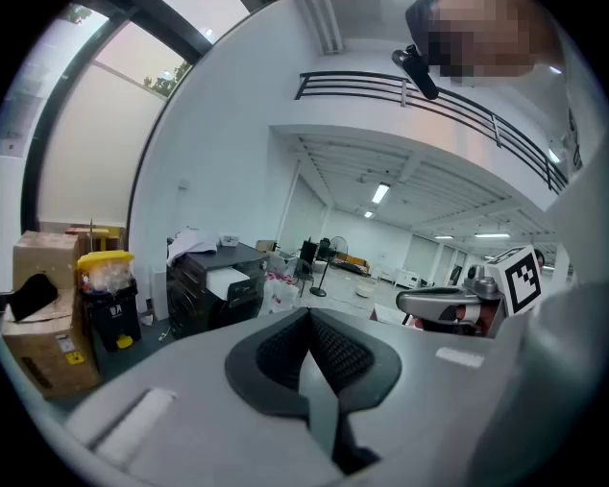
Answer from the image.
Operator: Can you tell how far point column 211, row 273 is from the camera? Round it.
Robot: around 0.6 meters
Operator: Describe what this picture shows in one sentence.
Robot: A fisheye view from a gripper shows a large white-walled indoor space with cardboard boxes, a black bin with a yellow lid, dark equipment, a standing fan and an upper level with a railing.
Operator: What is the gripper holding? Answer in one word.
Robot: Nothing
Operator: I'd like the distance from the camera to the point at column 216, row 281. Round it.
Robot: around 0.6 meters
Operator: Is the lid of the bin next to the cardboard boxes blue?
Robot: No, it's yellow.
